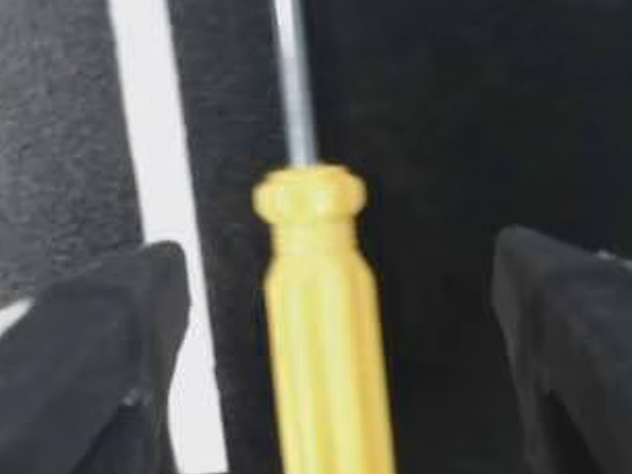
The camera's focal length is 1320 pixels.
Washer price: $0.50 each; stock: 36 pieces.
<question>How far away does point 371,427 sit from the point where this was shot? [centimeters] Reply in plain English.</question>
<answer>The scene depth at point 371,427 is 21.7 cm.</answer>
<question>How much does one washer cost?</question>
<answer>$0.50 each</answer>
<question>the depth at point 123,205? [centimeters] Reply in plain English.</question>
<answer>From the viewpoint of this photo, point 123,205 is 22.8 cm away.</answer>
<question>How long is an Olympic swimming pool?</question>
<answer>An Olympic swimming pool is 50 metres long.</answer>
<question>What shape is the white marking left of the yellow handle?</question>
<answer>It is a long, straight stripe.</answer>
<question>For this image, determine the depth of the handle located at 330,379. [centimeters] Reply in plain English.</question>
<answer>The range from the camera to the handle located at 330,379 is 21.3 cm.</answer>
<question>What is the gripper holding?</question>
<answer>Nothing yet</answer>
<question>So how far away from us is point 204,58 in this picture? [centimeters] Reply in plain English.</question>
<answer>The distance from the camera to point 204,58 is 22.6 cm.</answer>
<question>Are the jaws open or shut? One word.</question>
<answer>Open</answer>
